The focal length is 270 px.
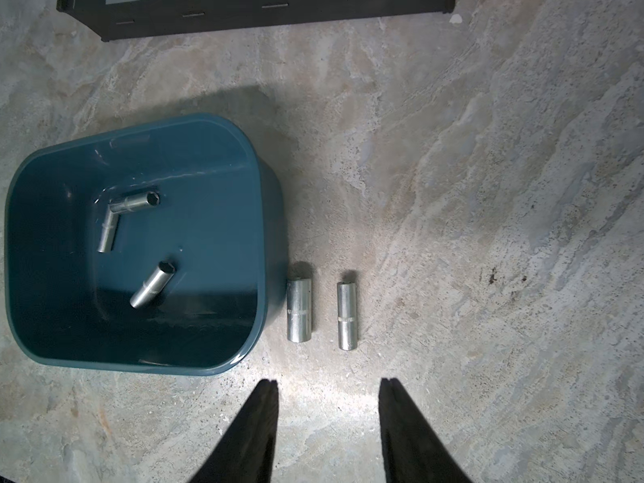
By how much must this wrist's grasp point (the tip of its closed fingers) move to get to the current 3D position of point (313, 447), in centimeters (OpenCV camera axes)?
(-0.8, 11.0, 13.1)

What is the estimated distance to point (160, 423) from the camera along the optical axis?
0.27 metres

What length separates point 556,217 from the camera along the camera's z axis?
182 mm

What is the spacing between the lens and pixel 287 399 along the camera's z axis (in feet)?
0.76

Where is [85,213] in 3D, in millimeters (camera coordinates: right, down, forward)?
(-242, -27, 279)

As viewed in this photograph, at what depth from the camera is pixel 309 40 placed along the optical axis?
22.2 centimetres

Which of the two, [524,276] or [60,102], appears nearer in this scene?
[524,276]

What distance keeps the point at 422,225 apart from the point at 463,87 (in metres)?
0.10

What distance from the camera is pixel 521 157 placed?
0.612 ft

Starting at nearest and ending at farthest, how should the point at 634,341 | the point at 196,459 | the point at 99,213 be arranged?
the point at 634,341 < the point at 196,459 < the point at 99,213

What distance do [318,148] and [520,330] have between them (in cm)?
19.3

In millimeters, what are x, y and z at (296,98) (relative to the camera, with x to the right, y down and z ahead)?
(-22, -111, 226)

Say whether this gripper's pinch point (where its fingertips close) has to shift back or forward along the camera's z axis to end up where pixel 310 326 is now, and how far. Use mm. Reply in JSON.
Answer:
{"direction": "forward", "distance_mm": 121}

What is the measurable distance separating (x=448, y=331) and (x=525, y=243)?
77 millimetres

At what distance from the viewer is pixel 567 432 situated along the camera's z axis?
0.600 feet

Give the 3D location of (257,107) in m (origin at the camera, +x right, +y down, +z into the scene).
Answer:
(-0.056, -0.109, 0.235)

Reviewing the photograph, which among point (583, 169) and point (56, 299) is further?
point (56, 299)

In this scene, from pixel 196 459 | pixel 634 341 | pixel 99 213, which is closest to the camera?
pixel 634 341

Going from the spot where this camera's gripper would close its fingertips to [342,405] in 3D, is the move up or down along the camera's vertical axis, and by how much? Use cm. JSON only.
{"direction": "down", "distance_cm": 7.3}

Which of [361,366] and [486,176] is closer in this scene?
[486,176]

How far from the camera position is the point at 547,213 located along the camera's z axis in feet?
0.60

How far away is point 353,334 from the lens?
0.21 m

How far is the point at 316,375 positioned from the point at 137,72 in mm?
315

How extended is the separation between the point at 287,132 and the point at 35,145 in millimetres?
295

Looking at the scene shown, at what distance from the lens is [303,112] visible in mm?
225

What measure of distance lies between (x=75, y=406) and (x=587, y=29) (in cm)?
54.3

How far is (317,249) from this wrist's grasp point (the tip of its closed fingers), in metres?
0.14
